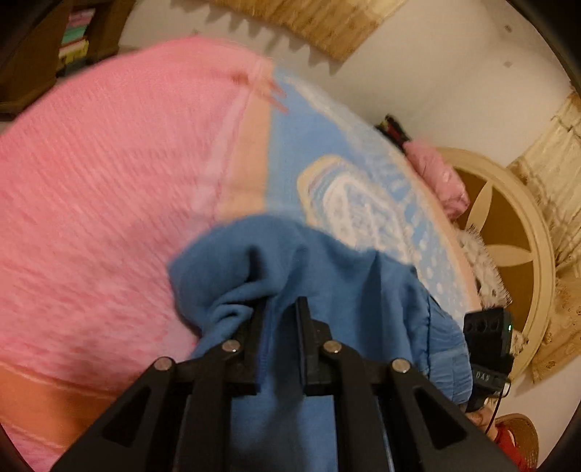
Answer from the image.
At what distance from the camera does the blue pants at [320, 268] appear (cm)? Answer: 14.6 cm
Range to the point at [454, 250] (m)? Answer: 0.855 m
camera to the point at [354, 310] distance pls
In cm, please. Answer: 15.3 cm
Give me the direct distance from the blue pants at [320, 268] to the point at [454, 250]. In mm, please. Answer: 1073 mm
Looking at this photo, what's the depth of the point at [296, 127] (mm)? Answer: 380 mm
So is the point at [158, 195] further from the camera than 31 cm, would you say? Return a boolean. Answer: false
